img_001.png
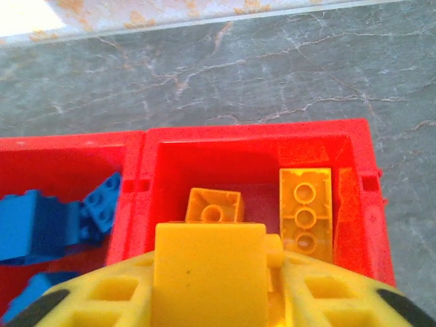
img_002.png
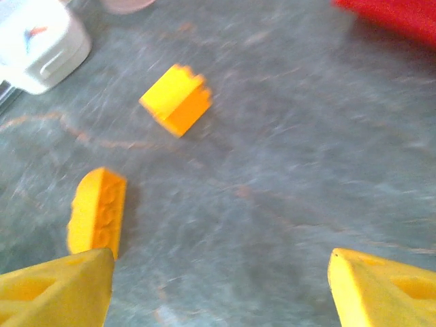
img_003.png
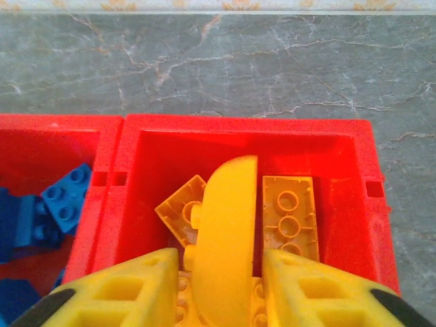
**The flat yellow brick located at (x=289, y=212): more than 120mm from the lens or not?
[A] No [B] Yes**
[B] Yes

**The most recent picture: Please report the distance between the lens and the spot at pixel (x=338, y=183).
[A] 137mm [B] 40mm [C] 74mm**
[A] 137mm

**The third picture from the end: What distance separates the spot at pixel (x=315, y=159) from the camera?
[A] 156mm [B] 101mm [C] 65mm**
[A] 156mm

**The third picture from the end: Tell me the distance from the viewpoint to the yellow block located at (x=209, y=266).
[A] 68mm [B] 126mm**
[A] 68mm

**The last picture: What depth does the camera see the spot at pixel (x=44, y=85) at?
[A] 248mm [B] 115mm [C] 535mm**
[A] 248mm

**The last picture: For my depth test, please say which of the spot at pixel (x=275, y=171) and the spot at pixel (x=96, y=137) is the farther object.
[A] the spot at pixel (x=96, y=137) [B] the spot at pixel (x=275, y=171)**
[B] the spot at pixel (x=275, y=171)

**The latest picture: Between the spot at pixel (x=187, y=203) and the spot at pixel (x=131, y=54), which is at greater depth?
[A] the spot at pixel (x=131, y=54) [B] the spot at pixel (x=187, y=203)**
[A] the spot at pixel (x=131, y=54)

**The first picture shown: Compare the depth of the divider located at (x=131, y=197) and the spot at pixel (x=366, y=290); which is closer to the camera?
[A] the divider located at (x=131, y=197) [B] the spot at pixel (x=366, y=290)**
[B] the spot at pixel (x=366, y=290)

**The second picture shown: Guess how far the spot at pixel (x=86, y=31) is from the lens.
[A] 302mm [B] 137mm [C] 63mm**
[A] 302mm

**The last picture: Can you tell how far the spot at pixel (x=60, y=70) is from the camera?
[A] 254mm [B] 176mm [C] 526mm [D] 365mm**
[A] 254mm

